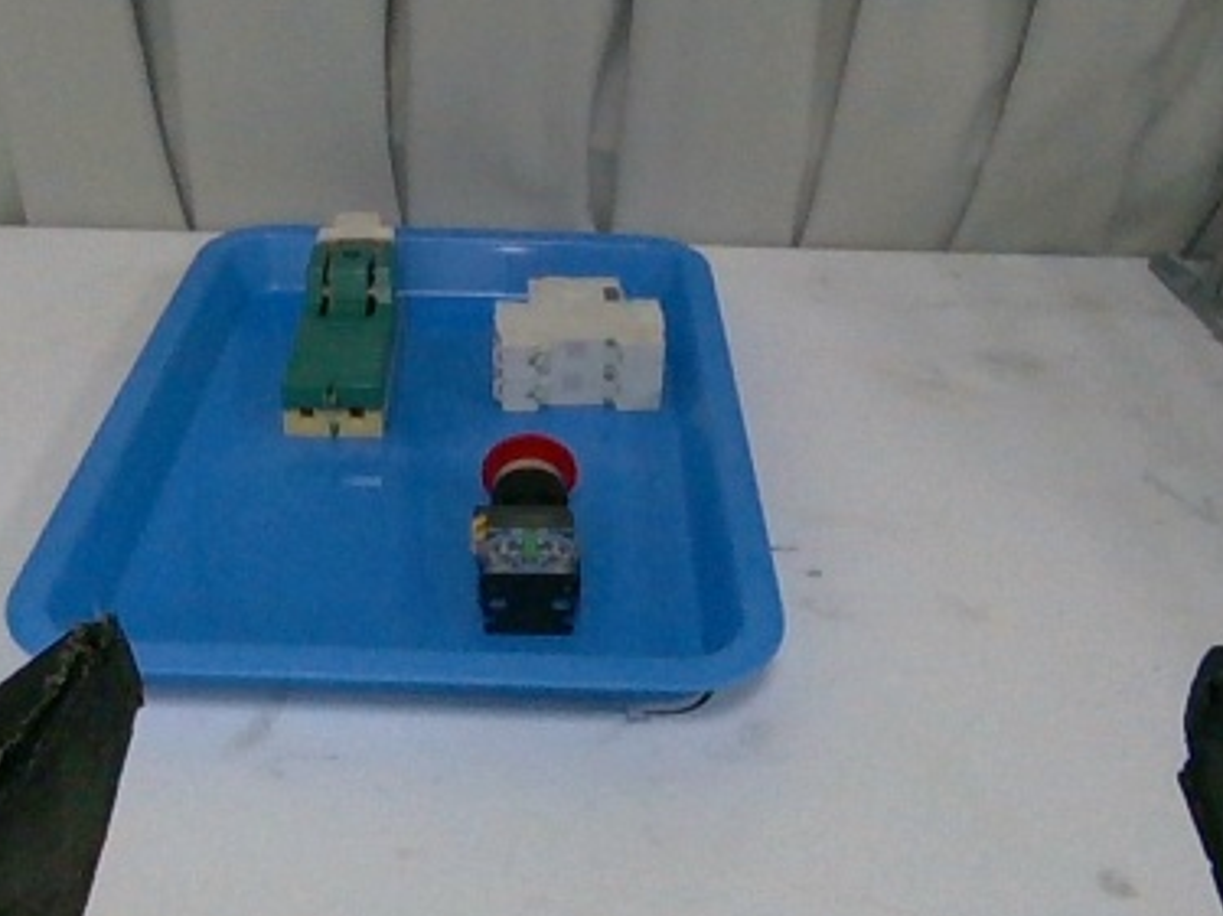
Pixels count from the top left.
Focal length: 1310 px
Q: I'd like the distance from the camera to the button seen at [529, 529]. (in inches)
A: roughly 18.6 inches
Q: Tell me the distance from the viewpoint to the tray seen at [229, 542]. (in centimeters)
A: roughly 50.9 centimeters
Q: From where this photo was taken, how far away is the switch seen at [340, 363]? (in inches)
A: roughly 22.5 inches
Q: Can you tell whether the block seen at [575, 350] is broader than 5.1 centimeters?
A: yes
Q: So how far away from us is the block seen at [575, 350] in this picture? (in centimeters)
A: roughly 58.2 centimeters
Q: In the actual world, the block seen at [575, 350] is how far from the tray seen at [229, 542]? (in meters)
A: roughly 0.174 meters
